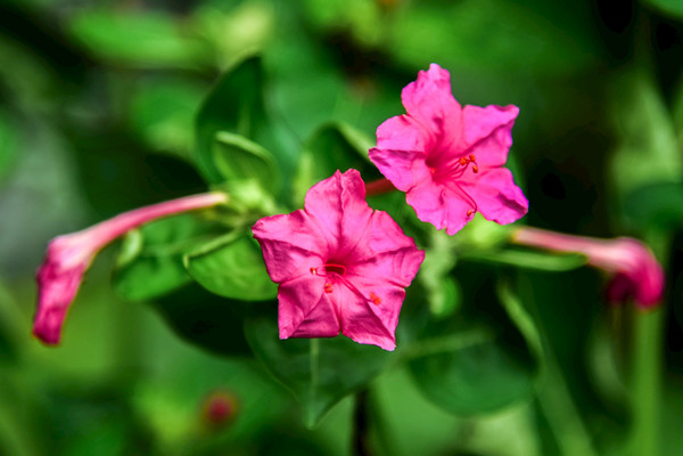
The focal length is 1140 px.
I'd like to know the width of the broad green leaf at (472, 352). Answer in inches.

Approx. 1.1 in

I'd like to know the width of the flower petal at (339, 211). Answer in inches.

Approx. 0.5 in

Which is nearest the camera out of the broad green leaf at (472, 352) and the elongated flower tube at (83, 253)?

The elongated flower tube

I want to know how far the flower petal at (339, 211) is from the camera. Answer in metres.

Approx. 0.164 m

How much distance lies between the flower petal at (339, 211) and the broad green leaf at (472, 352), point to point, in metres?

Approx. 0.065 m

